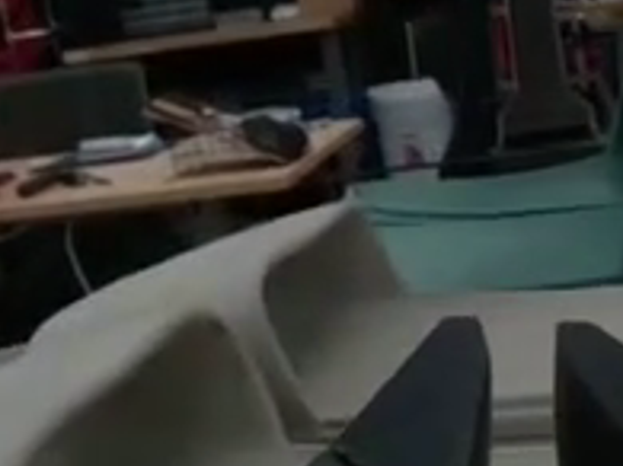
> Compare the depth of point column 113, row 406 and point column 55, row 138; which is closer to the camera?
point column 113, row 406
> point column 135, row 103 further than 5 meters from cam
nope
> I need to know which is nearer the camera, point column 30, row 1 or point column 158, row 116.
point column 158, row 116
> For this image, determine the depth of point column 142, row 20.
5.09 meters
